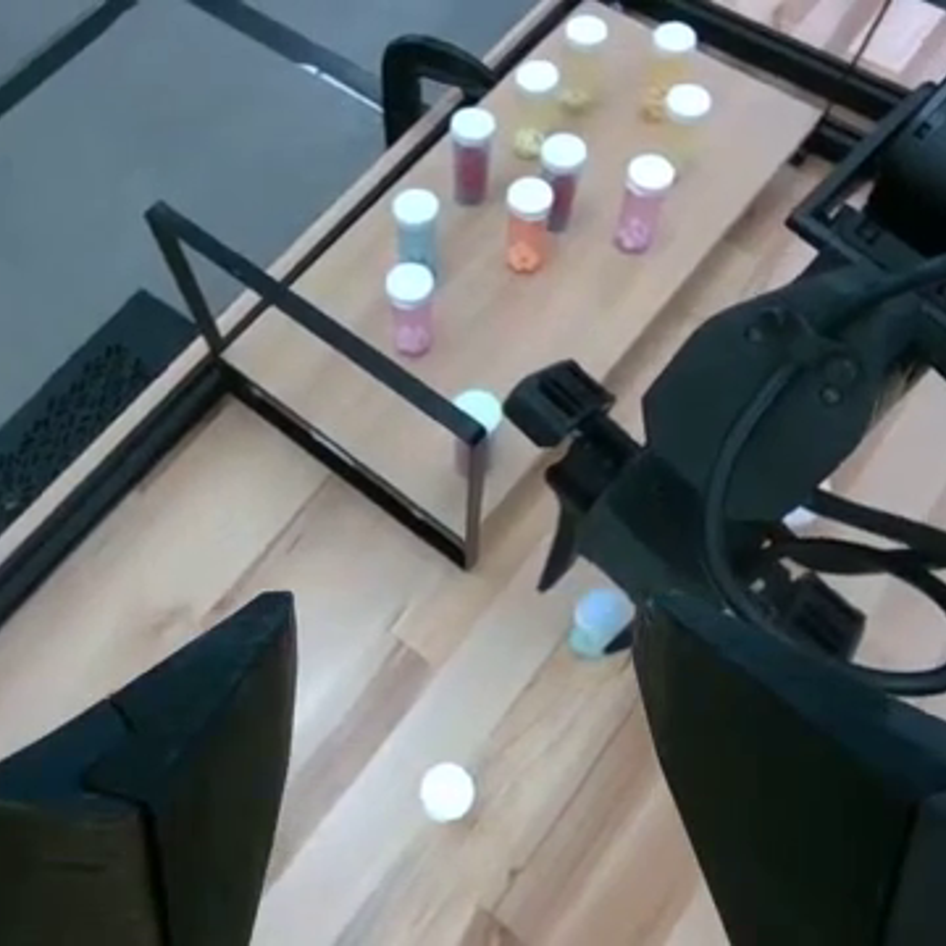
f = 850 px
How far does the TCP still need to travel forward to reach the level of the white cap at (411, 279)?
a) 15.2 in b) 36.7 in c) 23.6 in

a)

